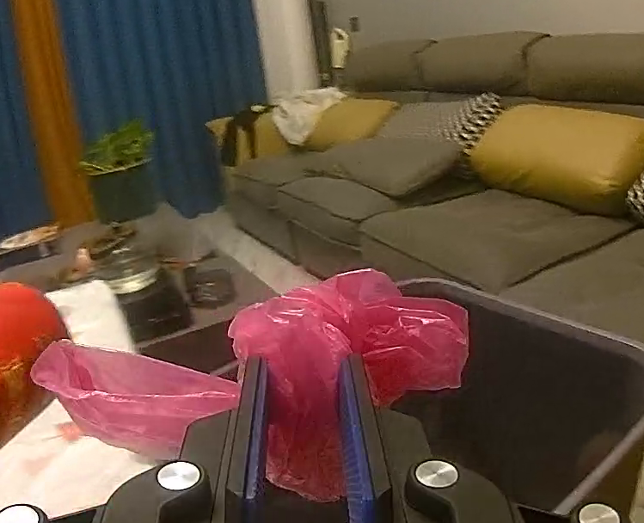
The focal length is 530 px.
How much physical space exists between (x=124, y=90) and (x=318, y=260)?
190.9 centimetres

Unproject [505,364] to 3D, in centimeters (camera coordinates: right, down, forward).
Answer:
(11.9, 6.7, 32.7)

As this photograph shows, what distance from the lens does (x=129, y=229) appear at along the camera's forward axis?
3.368 feet

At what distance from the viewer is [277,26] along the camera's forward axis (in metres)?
3.123

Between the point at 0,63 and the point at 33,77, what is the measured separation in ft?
0.800

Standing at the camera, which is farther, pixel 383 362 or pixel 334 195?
pixel 334 195

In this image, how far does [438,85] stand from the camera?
226.4 cm

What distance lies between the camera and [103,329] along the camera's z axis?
1.766 ft

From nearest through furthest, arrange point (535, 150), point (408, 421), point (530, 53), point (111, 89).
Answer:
1. point (408, 421)
2. point (535, 150)
3. point (530, 53)
4. point (111, 89)

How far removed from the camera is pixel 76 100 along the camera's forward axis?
2.919 m

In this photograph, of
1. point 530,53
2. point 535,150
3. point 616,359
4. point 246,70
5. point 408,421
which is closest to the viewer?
point 408,421

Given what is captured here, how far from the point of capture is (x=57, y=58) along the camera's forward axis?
9.150ft

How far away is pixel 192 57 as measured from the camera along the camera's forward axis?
10.495ft

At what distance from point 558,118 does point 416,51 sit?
105.7 centimetres

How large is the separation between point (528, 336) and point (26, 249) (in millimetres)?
1766

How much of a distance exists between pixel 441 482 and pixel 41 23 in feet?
11.341

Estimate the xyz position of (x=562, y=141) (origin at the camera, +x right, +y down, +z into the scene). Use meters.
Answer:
(0.728, -0.356, 1.460)

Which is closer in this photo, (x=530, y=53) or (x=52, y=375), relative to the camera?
(x=52, y=375)

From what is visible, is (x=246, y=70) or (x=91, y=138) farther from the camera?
(x=246, y=70)

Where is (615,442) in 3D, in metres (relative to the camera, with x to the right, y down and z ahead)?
(0.164, 0.101, 0.252)

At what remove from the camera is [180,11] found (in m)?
3.075

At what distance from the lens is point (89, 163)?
1427mm

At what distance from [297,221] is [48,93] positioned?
1.945 metres
